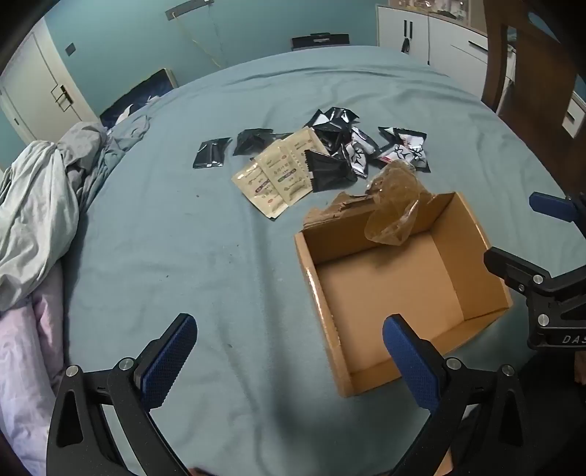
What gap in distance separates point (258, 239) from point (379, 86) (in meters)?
0.491

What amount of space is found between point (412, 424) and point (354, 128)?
388 mm

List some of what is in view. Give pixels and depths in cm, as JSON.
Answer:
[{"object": "bed", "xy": [205, 264], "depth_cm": 26.6}]

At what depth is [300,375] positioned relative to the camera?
19.6cm

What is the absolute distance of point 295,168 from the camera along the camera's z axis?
11.19 inches

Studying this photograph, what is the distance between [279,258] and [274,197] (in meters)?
0.084

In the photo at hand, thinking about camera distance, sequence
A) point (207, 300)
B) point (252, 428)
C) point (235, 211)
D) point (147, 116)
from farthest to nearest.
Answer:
1. point (147, 116)
2. point (235, 211)
3. point (207, 300)
4. point (252, 428)

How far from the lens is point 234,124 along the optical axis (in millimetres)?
406

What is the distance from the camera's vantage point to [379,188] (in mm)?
172

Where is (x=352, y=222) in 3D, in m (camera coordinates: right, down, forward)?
(0.052, -0.023, 0.186)

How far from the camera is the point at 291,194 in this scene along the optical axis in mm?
288

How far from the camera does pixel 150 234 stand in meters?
0.305

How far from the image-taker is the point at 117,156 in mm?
447

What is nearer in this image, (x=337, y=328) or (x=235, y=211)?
(x=337, y=328)

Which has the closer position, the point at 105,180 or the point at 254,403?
the point at 254,403

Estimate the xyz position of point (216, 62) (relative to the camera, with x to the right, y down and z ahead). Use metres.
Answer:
(-0.548, -1.390, 1.187)

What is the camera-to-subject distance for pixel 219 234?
0.928 ft

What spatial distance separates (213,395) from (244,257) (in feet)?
0.535
